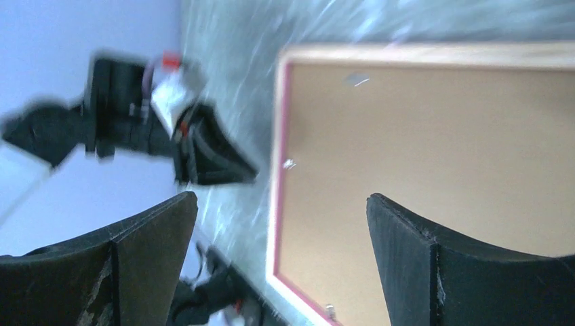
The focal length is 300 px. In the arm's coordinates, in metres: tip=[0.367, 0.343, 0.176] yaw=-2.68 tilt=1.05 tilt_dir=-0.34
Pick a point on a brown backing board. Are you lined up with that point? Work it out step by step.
Brown backing board: at (446, 135)
Where the gripper would land if lowered straight down: (436, 159)
Error right in the image ≈ 0.006 m
Error up in the image ≈ 0.021 m
Image right, in the arm's axes = (cos(yaw), sin(yaw)) = (cos(-2.68), sin(-2.68)) = (-0.895, -0.445)
Image up, in the arm's axes = (-sin(yaw), cos(yaw)) = (0.445, -0.895)
Move = error right · image right + error up · image up = 0.006 · (-0.895, -0.445) + 0.021 · (0.445, -0.895) = (0.004, -0.021) m
New position = tip + move = (0.367, 0.343) + (0.004, -0.021) = (0.371, 0.322) m
Length of the move = √(0.004² + (-0.021)²) = 0.021 m
Lined up (within 0.02 m)? 0.021 ≥ 0.02, so no
